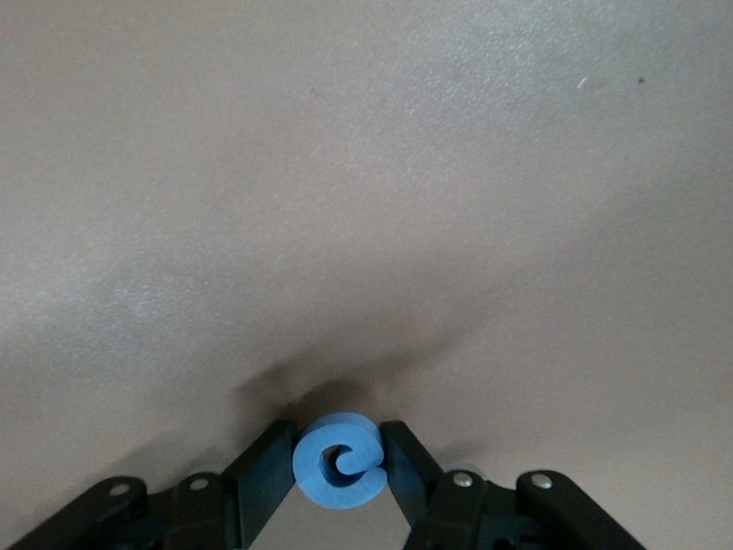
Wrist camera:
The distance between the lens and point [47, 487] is 15.6 cm.
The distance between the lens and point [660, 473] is 15.5 cm.
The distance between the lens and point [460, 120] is 13.6 cm.
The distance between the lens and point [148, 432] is 15.3 cm.
